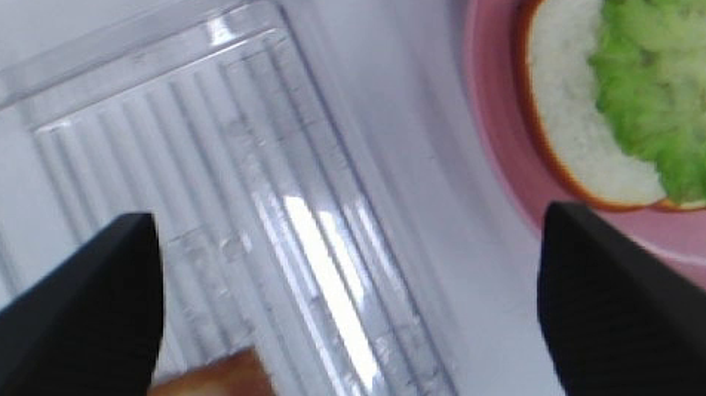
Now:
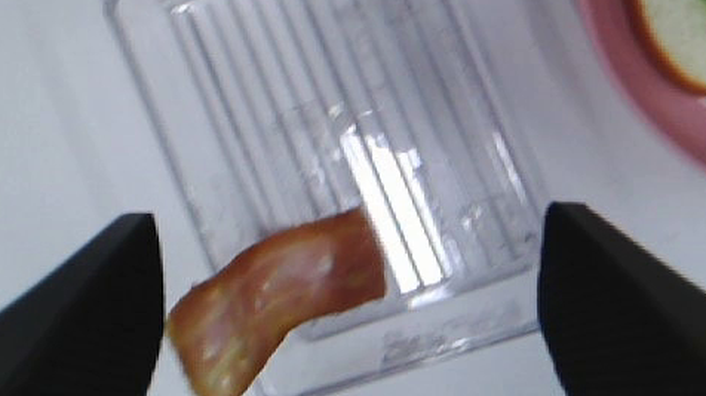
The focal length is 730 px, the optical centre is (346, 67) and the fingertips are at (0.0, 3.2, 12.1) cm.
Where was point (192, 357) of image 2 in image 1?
out of view
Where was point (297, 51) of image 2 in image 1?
[179, 172]
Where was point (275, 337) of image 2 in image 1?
out of view
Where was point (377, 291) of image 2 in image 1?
out of view
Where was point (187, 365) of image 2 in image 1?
out of view
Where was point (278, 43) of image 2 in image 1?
[157, 164]
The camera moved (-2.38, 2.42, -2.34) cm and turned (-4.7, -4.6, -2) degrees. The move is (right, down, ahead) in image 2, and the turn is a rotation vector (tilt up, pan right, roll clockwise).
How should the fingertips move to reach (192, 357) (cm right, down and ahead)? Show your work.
Match in image 1: out of view, so can't triangulate
Depth ≈ 26.5 cm
Right of the camera ≈ -5.5 cm
Down from the camera ≈ 10.4 cm
Offset = (right, down, depth) - fingertips = (-5.5, 10.4, 26.5) - (0.0, 3.2, 12.1) = (-5.5, 7.2, 14.4) cm
Would closing now pinch that exact spot? no
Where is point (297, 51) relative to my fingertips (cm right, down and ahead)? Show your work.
Match in image 1: (179, 172)
Lens distortion: small
With the camera's turn undone = (179, 172) rotated by (4.7, 4.6, 2) degrees = (238, 106)
Parallax in x = 238 - 297 = -59 px
Pixels from centre = 238 - 346 = -108 px
Depth = (focal length × move right - pixels from centre × move ahead) / parallax = (730 × (-2.38) - (-108) × (-2.34)) / (-59) = (-1737.4 - 252.72) / (-59) = -1990.12 / (-59) = 33.7 cm
Right of the camera = (x - centre x) × depth / focal length = (297 - 346) × 33.7 / 730 = -2.3 cm
Down from the camera = (y - centre y) × depth / focal length = (51 - 67) × 33.7 / 730 = -0.7 cm
Offset = (right, down, depth) - fingertips = (-2.3, -0.7, 33.7) - (0.0, 3.2, 12.1) = (-2.3, -3.9, 21.6) cm
Would closing now pinch that exact spot? no
